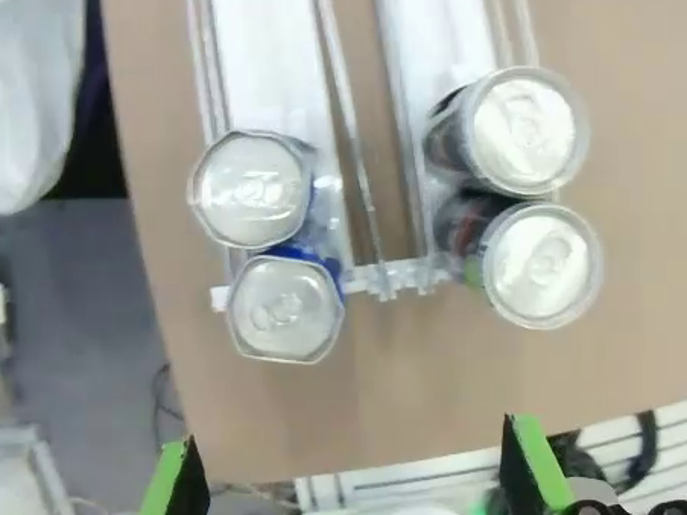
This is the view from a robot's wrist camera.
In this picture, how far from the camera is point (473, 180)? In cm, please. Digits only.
26.9

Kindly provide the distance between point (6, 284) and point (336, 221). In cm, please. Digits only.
133.2

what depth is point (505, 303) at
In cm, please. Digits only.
22.5

